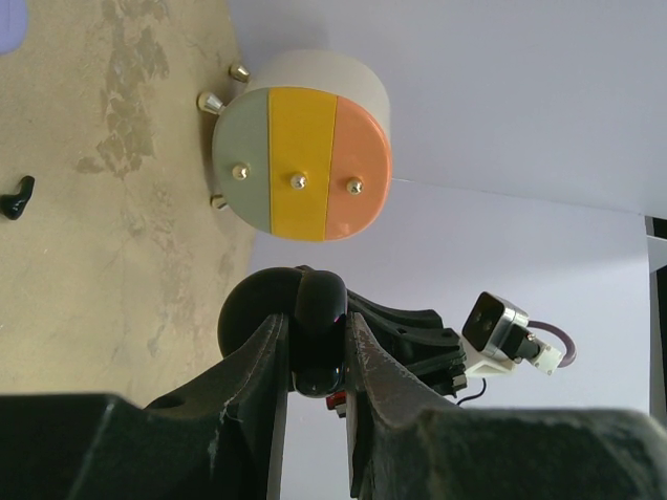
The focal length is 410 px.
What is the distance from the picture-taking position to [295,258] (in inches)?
36.23

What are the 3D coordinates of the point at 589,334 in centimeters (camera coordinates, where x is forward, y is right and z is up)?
(90.5, 58.0, -19.2)

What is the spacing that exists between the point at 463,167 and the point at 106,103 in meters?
0.74

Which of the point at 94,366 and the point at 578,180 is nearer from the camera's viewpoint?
the point at 94,366

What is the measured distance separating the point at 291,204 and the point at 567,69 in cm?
46.0

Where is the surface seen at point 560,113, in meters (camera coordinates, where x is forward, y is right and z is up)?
(0.690, 0.390, 0.234)

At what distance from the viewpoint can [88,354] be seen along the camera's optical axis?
364 mm

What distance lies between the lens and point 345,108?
47.6 centimetres

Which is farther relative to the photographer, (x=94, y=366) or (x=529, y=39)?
(x=529, y=39)

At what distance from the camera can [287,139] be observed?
19.96 inches

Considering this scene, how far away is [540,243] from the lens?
0.96m

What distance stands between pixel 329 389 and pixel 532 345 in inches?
8.09

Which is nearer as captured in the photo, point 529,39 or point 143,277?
point 143,277

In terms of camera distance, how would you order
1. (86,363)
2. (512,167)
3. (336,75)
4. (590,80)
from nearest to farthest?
(86,363)
(336,75)
(590,80)
(512,167)

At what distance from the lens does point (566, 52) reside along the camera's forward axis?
574 millimetres

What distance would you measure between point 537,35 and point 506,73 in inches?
3.08

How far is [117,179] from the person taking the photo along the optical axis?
14.57 inches

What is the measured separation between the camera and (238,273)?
819 mm

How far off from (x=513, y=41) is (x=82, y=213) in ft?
1.91

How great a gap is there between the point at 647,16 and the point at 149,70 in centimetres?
59.5

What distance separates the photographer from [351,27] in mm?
592

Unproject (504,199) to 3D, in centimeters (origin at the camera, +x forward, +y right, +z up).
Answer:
(98.7, 41.8, 12.3)

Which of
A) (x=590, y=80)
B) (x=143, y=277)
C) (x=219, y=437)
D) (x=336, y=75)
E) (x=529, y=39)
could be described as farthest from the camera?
(x=590, y=80)
